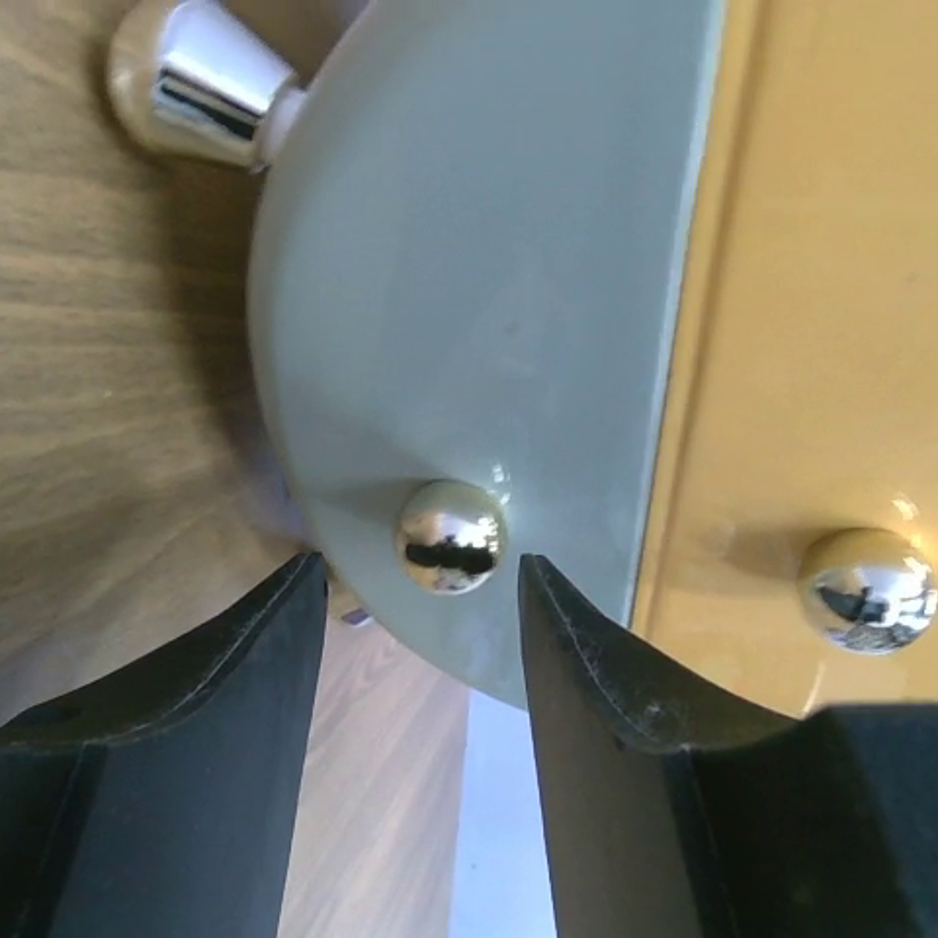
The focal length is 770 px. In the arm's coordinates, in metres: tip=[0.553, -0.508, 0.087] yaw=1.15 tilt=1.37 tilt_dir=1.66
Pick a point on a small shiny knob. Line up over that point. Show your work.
Small shiny knob: at (866, 585)
Where the gripper would land: (420, 574)
Gap right in the picture ~ 0.005 m
Gap up in the picture ~ 0.004 m
Picture right, in the arm's axes = (cos(yaw), sin(yaw)) = (cos(1.15), sin(1.15)) = (0.408, 0.913)
Picture up, in the arm's axes = (-sin(yaw), cos(yaw)) = (-0.913, 0.408)
Move = gap right * picture right + gap up * picture up = 0.005 * (0.408, 0.913) + 0.004 * (-0.913, 0.408) = (-0.002, 0.006) m
Target = tip + move = (0.553, -0.508) + (-0.002, 0.006) = (0.551, -0.502) m
Length of the move = sqrt((-0.002)**2 + 0.006**2) = 0.006 m
Lined up to begin with (within 0.02 m)? 0.006 < 0.02, so yes
